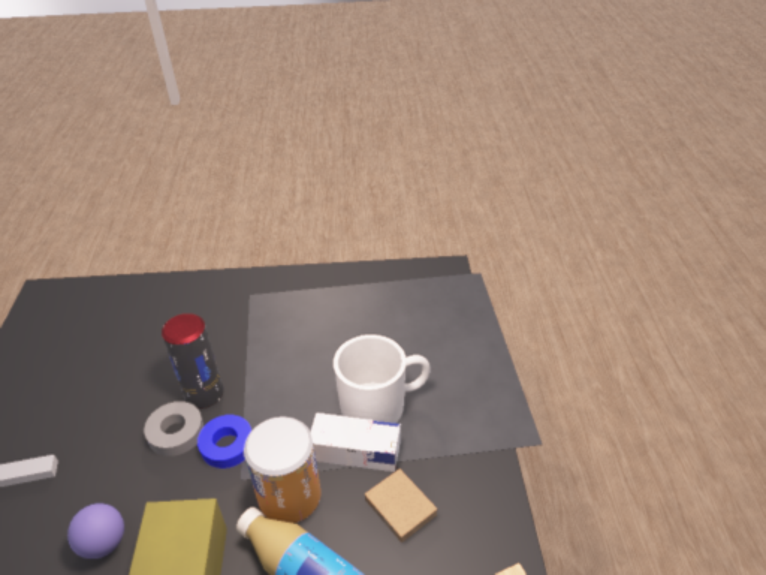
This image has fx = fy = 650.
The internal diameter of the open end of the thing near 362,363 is 81 mm.
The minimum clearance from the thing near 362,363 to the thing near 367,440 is 7 mm.
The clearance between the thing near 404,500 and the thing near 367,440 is 7 mm.
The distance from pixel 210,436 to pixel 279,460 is 172 mm.
